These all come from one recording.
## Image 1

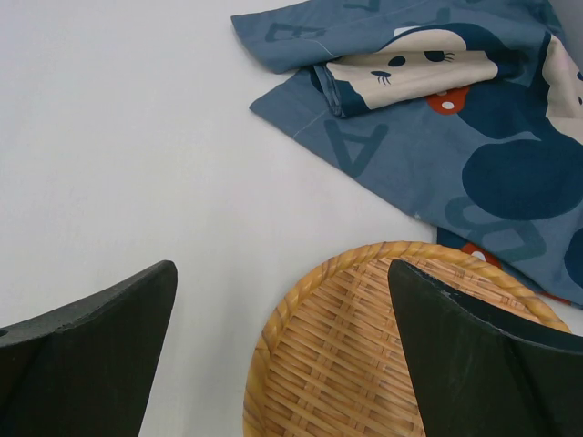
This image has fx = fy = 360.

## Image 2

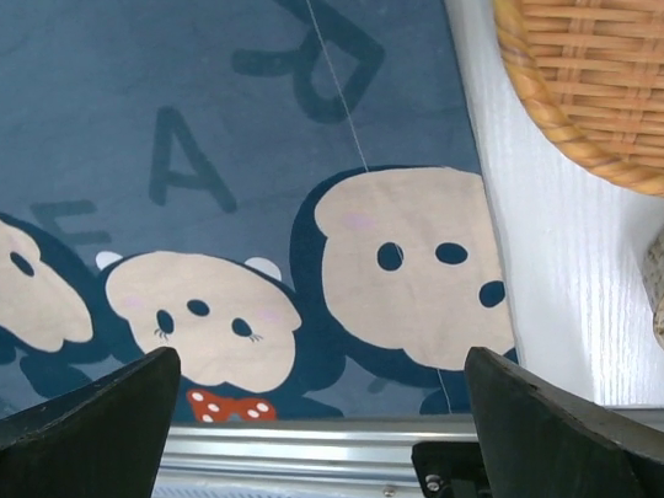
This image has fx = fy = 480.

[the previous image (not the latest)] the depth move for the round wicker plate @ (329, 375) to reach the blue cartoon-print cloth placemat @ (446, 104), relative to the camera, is farther
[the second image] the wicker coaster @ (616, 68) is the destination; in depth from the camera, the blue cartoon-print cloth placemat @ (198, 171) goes closer
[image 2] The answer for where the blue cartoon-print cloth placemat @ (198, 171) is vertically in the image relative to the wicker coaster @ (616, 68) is down.
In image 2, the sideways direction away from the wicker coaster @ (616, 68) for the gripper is left.
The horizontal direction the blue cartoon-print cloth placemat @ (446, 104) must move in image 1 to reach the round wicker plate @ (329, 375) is left.
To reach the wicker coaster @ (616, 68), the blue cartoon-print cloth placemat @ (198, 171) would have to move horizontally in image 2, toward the right.
